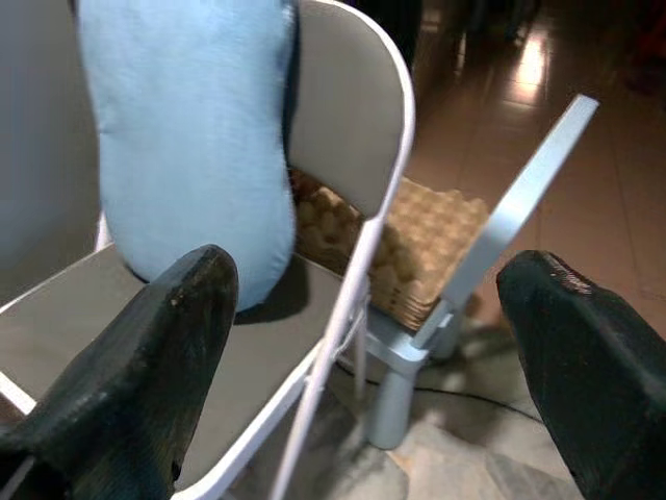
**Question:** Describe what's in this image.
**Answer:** A light blue cushion sits on a grey folding chair with a white frame, with egg trays and a pale plastic frame behind it on a tiled floor and dark gripper fingers at the bottom edges.

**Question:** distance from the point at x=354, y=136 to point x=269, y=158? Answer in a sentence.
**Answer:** I get 9.4 cm.

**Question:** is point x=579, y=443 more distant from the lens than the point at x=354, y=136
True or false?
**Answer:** False

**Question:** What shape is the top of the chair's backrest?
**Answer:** rounded, curved at the corner

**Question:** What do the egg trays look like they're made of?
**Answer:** They look like molded paper pulp or cardboard.

